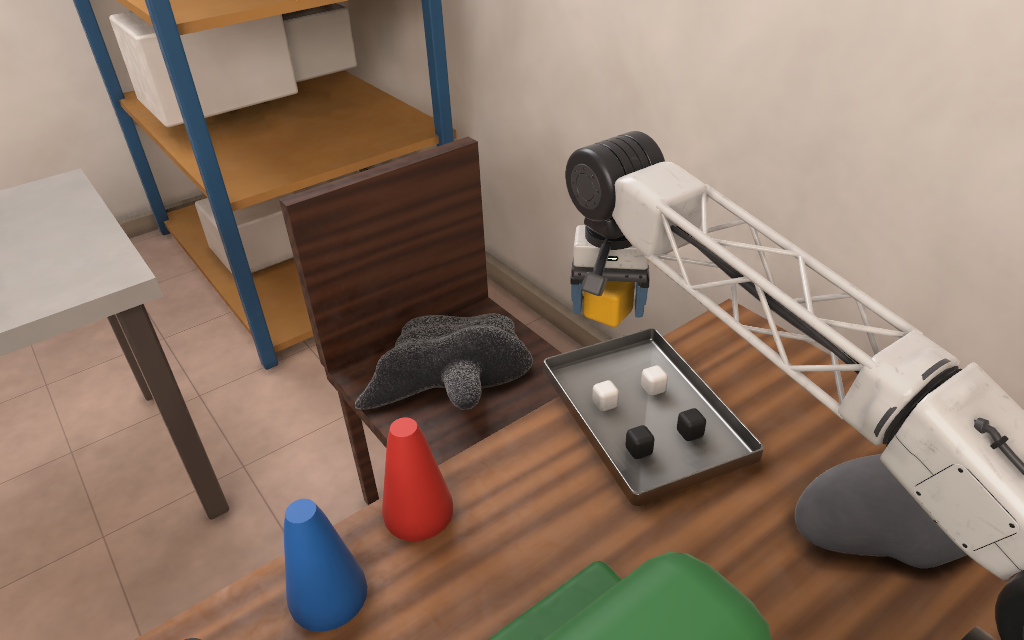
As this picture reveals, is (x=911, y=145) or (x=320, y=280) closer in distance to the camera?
(x=911, y=145)

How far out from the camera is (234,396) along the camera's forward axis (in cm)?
245.4

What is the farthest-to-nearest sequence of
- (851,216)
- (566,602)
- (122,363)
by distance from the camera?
(122,363) > (851,216) > (566,602)

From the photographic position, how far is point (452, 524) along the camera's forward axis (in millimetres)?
1022

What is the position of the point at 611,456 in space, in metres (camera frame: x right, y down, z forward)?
(0.150, 0.206, 1.106)

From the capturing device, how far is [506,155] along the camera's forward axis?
8.470 feet

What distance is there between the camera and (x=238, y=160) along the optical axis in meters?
2.454

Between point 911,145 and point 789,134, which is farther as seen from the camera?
point 789,134

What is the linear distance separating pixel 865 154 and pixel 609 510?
3.191 feet

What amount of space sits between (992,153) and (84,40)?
310.8 cm

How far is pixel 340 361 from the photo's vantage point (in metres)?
1.783

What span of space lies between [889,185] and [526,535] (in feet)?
3.480

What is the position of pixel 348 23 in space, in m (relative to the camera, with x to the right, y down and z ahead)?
(-0.601, -1.089, 2.691)

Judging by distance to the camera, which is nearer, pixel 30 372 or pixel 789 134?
pixel 789 134

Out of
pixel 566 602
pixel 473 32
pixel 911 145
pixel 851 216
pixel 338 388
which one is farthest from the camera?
pixel 473 32

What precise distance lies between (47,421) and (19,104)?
4.363 feet

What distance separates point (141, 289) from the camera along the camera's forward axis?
62.68 inches

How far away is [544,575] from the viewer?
0.953m

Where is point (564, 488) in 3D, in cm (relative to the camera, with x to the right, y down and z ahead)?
(7.6, 24.5, 106.6)

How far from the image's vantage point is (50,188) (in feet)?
6.457

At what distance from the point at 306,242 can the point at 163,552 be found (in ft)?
3.338

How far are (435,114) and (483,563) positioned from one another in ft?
6.133

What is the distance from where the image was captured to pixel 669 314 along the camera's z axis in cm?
221.0
